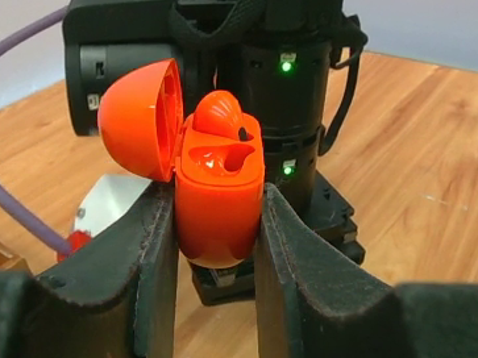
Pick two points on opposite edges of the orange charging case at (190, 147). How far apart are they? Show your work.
Actual size ≈ 4.8 cm
Edges: (134, 71), (256, 236)
Size in pixels = √((256 − 134)² + (236 − 71)²) = 205 px
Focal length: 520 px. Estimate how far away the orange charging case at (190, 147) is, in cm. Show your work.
Depth = focal length × actual size / size in pixels = 520 × 4.8 / 205 = 12.2 cm
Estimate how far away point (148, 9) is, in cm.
22.0
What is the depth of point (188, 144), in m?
0.123
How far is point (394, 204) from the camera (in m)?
0.462
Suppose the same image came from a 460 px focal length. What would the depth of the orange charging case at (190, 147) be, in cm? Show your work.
Depth = focal length × actual size / size in pixels = 460 × 4.8 / 205 = 10.8 cm
